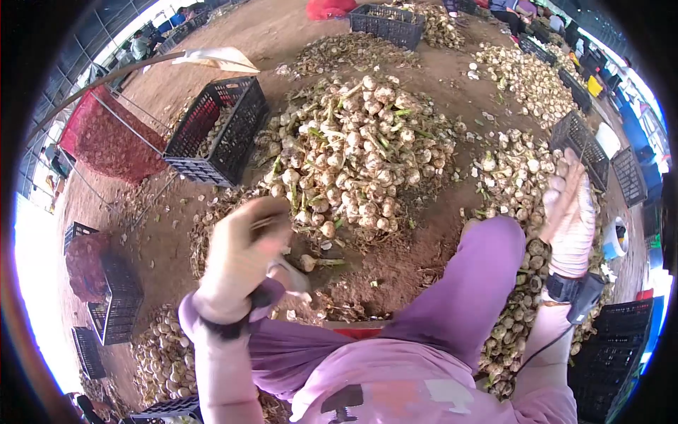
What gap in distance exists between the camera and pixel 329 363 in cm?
30.5

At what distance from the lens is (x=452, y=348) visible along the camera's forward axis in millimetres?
297

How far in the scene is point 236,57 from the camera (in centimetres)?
80.5

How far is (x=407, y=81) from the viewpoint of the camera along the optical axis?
90.7 centimetres

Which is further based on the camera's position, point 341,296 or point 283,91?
point 283,91

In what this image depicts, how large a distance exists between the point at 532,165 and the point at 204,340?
1.130 m

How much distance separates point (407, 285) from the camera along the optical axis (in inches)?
26.31

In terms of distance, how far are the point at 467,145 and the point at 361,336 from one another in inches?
34.22

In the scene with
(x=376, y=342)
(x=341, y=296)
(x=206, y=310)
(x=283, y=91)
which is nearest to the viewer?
(x=206, y=310)

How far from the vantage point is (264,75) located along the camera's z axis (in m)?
0.980

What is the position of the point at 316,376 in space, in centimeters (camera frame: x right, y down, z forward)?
(-5.0, 25.9, 29.1)

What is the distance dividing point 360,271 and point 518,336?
2.082 feet

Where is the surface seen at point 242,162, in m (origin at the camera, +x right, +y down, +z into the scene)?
(-0.418, -0.235, 0.784)

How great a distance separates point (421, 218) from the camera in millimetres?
726

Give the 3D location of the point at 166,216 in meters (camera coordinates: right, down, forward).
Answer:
(-0.821, -0.019, 0.738)

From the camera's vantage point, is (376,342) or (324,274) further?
(324,274)

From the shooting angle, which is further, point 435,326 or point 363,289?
point 363,289

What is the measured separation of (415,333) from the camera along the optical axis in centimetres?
34.2

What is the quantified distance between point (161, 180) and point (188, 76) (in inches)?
40.95

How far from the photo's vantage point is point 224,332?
18.3cm

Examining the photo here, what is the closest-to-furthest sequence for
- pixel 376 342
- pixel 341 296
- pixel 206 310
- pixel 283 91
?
1. pixel 206 310
2. pixel 376 342
3. pixel 341 296
4. pixel 283 91

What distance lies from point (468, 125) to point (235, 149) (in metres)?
1.038

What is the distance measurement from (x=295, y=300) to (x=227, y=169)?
1.728 ft
